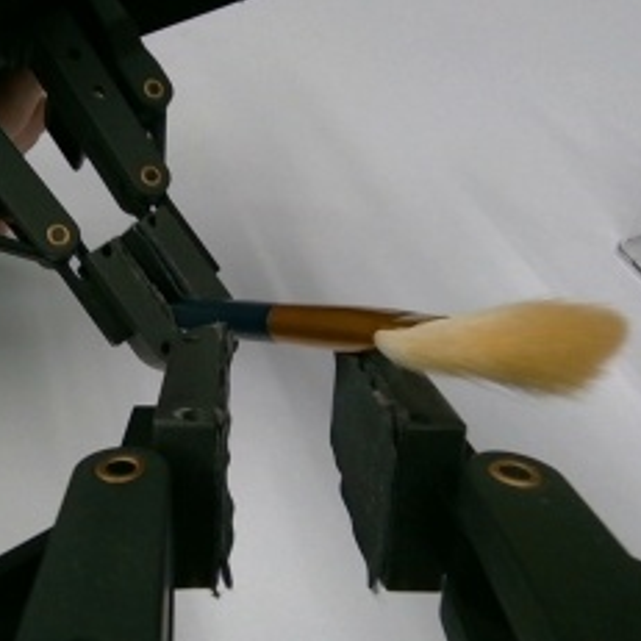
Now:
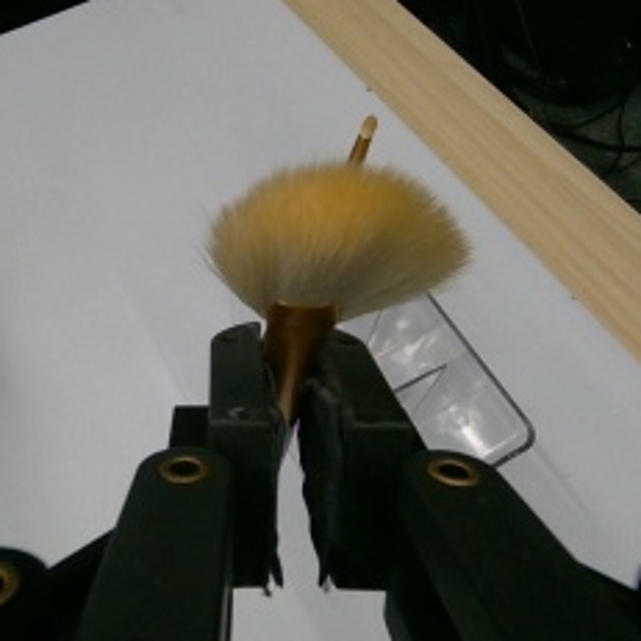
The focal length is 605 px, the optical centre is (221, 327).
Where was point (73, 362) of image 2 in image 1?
[405, 258]
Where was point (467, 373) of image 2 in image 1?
out of view
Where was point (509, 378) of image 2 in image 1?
out of view
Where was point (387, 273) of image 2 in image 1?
moved
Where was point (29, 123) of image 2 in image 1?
[325, 48]
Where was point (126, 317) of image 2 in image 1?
[465, 216]
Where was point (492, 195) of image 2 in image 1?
out of view
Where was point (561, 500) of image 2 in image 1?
out of view
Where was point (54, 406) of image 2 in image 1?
[387, 302]
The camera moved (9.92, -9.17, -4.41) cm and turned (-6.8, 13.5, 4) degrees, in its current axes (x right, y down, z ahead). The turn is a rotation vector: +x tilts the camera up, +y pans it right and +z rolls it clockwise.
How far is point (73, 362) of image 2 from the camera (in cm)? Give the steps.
In image 1: (405, 258)
Lens distortion: small
With the camera's turn undone = (405, 258) rotated by (6.8, -13.5, -4) degrees = (252, 180)
Parallax in y = 180 - 362 = -182 px
Pixels from centre = 180 - 327 = -147 px
Depth = (focal length * move down - pixels from centre * move ahead) / parallax = (605 * (-9.17) - (-147) * (-4.41)) / (-182) = (-5547.85 - 648.27) / (-182) = -6196.12 / (-182) = 34.0 cm
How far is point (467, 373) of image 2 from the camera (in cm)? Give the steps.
In image 1: out of view, so can't triangulate
Depth: about 23.2 cm
